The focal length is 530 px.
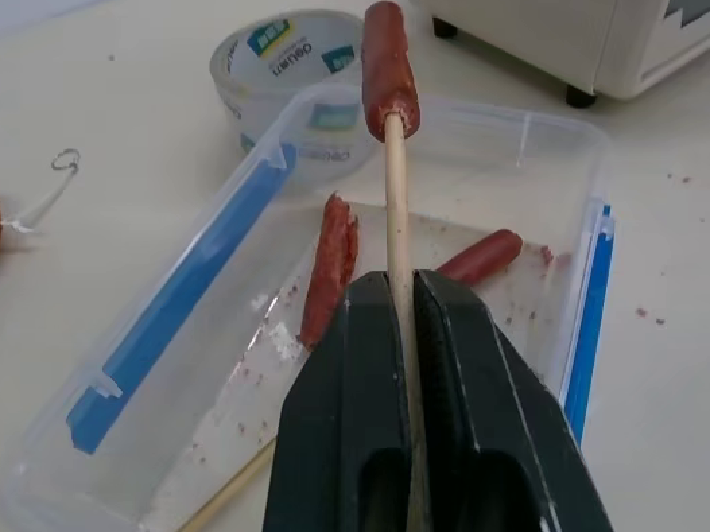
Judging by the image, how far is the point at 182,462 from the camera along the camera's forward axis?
0.21 m

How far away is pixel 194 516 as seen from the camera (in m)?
0.19

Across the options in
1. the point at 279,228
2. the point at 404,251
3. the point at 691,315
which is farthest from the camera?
the point at 279,228

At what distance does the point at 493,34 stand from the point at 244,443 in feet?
0.93

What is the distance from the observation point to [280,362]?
0.23 meters

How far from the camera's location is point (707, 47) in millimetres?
296

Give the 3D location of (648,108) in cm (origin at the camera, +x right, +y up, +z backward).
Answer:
(16.8, 9.0, -29.8)

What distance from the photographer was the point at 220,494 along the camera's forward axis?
0.648 ft

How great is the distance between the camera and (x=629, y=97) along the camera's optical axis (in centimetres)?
28.4

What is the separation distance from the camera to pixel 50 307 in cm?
27.0

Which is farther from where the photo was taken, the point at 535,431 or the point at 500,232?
the point at 500,232

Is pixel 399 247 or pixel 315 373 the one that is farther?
pixel 399 247

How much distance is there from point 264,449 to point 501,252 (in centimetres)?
13.1

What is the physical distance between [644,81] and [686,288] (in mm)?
123

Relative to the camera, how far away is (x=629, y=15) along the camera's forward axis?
0.25m

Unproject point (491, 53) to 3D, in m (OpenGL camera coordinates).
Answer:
(0.093, 0.146, -0.360)

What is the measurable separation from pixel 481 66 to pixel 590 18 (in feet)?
0.29

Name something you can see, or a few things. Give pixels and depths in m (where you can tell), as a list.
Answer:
- thin wooden skewer (395, 220): 0.105 m
- clear plastic box (540, 148)
